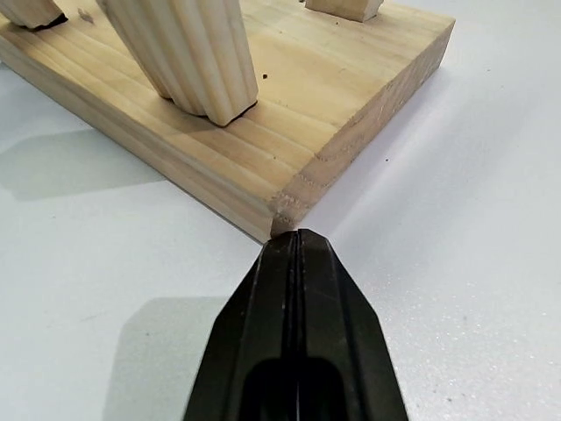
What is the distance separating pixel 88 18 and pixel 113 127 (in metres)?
0.091

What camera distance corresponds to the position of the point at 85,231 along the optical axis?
105 millimetres

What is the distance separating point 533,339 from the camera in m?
0.079

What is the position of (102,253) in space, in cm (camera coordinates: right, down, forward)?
(-7.0, 1.1, 10.0)

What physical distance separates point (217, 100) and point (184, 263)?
0.058 metres

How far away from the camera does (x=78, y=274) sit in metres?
0.095

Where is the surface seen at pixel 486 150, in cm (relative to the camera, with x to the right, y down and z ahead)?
(8.8, -3.3, 11.9)

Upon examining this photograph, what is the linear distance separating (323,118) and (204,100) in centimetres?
4.2

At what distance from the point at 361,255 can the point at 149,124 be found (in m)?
0.089

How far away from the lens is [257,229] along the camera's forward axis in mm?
93

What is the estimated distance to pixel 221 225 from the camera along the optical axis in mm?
104

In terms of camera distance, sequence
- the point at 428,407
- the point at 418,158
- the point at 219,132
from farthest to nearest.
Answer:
the point at 418,158
the point at 219,132
the point at 428,407

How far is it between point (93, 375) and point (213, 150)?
77mm

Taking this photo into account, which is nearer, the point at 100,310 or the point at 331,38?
the point at 100,310

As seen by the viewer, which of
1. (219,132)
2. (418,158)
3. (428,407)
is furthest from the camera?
(418,158)

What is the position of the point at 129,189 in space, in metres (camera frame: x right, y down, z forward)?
(-0.070, -0.015, 0.116)

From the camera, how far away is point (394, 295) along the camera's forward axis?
8.8 cm

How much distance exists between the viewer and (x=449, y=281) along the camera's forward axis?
9.0cm

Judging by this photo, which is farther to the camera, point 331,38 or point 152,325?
point 331,38

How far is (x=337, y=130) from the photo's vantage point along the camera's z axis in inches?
3.73

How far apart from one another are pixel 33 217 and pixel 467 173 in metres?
0.182

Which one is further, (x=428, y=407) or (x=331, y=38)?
(x=331, y=38)

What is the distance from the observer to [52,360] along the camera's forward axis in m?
0.081
